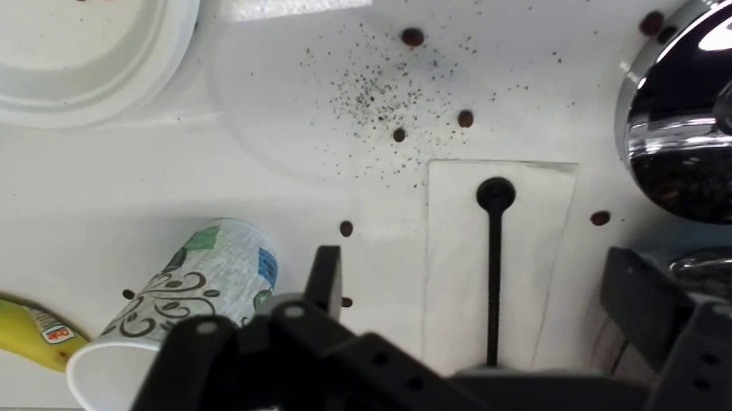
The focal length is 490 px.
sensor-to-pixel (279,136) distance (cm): 27.7
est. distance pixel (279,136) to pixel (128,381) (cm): 15.6
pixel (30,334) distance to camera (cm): 36.7
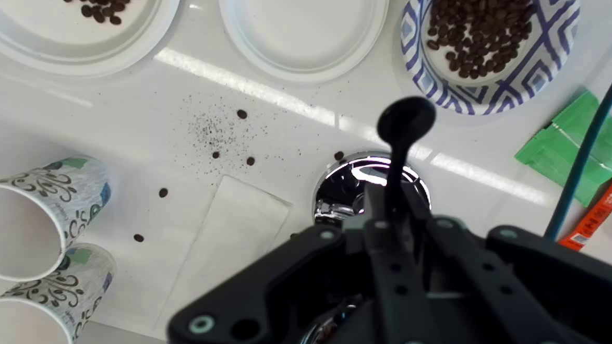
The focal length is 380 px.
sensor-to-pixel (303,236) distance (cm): 12.0
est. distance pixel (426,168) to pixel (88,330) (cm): 44.0
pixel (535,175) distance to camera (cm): 40.3
